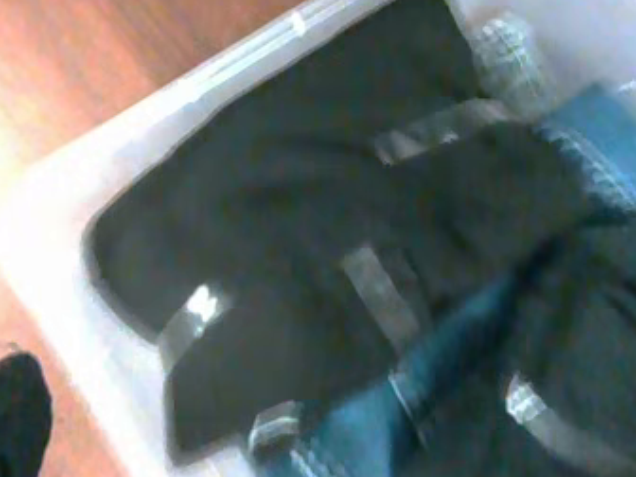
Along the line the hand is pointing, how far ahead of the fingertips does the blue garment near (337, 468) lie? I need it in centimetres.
around 10.6 cm
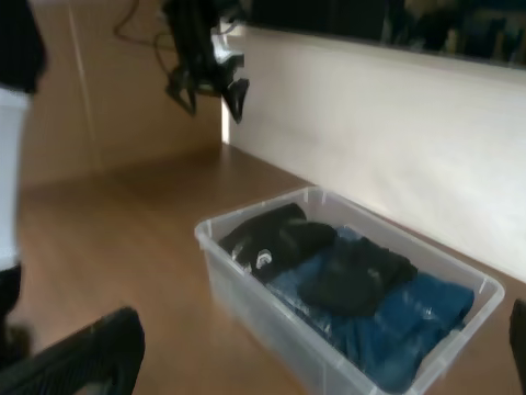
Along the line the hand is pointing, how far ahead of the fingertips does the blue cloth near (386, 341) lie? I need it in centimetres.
around 25.7 cm
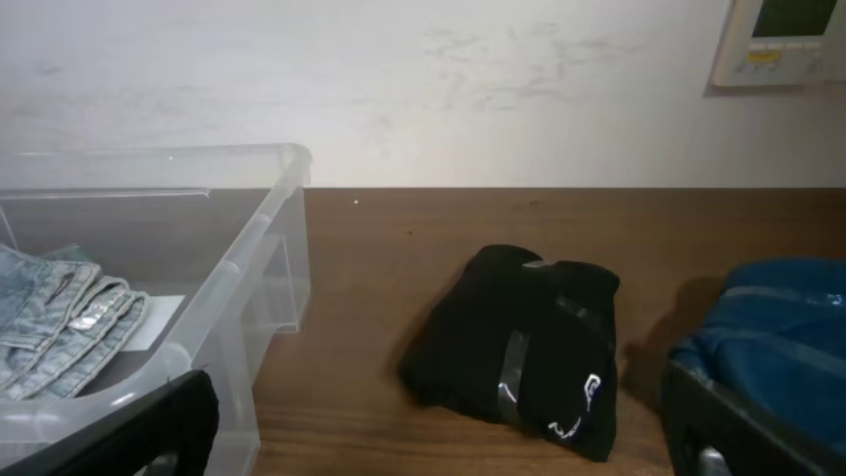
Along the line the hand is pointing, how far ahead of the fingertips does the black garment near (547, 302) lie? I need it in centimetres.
around 19.0 cm
